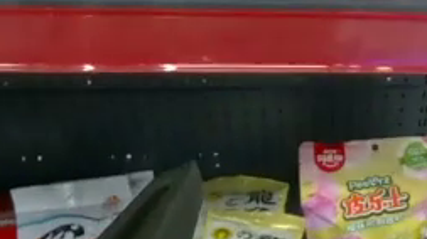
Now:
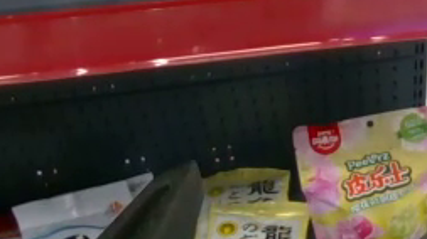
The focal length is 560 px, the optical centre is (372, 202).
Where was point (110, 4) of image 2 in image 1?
[144, 7]
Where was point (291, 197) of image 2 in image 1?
[287, 210]
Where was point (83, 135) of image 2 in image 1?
[90, 127]
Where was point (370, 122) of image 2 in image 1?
[375, 145]
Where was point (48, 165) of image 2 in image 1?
[49, 152]
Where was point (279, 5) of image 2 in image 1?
[305, 27]
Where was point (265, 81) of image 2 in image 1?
[276, 94]
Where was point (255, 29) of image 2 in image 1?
[280, 47]
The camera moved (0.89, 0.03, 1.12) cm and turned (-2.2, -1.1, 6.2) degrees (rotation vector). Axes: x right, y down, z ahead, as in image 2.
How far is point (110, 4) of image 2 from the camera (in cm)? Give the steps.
Match in image 1: (144, 7)
Lens distortion: small
Without the rotation = (144, 7) rotated by (2.2, 1.1, -6.2) degrees = (133, 10)
Disparity in x = 133 - 110 = 23 px
Pixels from centre = 133 - 372 = -239 px
Depth = (focal length × move right - pixels from centre × move ahead) / disparity = (560 × 0.89 - (-239) × 1.12) / 23 = (498.4 - (-267.68)) / 23 = 766.08 / 23 = 33.3 cm
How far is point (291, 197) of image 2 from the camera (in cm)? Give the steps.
Match in image 1: (287, 210)
Lens distortion: small
Without the rotation = (287, 210) rotated by (2.2, 1.1, -6.2) degrees = (298, 197)
Disparity in x = 298 - 291 = 7 px, too small to triangulate
Depth by eye ≈ 80.3 cm
